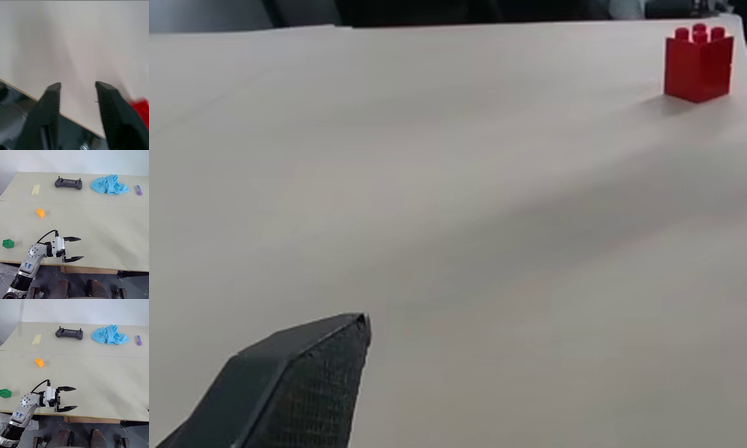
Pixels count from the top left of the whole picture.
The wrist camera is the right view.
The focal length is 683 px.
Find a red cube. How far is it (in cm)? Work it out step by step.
Location: (697, 62)
Edges: (698, 23), (698, 102)
Size in the image = 102 - 23 = 79 px
Physical size ≈ 5.1 cm
Depth = focal length * physical size / size in the image = 683 * 5.1 / 79 = 44.1 cm
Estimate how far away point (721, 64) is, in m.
0.438
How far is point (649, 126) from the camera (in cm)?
41.5
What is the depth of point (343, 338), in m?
0.093
